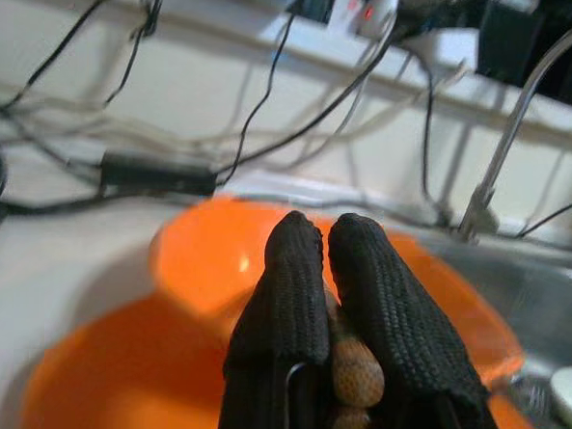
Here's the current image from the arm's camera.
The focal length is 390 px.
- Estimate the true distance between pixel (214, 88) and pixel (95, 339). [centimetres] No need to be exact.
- 39cm.
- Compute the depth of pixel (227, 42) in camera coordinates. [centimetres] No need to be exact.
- 50cm.
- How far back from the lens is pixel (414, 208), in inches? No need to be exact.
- 25in.
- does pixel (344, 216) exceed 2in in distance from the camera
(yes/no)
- Yes.
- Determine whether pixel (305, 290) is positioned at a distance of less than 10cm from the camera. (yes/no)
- Yes.
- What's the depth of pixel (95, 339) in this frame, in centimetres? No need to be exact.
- 20cm.
